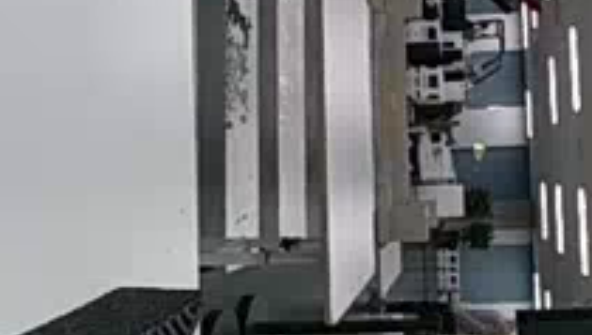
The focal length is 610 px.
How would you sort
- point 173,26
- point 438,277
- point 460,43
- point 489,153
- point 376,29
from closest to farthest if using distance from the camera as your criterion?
point 173,26
point 376,29
point 460,43
point 489,153
point 438,277

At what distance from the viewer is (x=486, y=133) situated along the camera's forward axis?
1154.3 cm

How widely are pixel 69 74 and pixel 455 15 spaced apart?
10.114 meters

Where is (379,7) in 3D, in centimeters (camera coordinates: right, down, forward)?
(93.1, -181.3, 676.9)

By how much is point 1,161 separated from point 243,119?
2560mm

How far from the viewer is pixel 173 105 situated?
2.169ft

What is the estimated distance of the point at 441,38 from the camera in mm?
9673

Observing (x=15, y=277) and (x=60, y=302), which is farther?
(x=60, y=302)

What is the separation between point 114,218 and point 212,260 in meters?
1.062

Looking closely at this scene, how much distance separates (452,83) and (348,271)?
9052mm

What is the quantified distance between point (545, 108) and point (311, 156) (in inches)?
270.86

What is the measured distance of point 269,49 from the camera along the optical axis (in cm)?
332.1

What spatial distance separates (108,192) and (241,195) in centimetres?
238.2

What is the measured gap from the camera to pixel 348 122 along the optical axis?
1537 mm

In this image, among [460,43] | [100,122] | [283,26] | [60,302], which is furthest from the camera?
[460,43]

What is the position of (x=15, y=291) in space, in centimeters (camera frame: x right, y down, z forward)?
(-18.0, 8.0, 45.6)

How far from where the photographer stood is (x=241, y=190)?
293.5cm

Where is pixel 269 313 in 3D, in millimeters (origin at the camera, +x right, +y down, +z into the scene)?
(-117, 738, 3266)

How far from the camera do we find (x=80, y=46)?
52.0 centimetres

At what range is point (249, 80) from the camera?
3.048m

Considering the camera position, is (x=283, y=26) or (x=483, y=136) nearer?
(x=283, y=26)

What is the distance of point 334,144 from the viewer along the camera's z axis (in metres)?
1.382

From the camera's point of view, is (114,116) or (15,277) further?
(114,116)
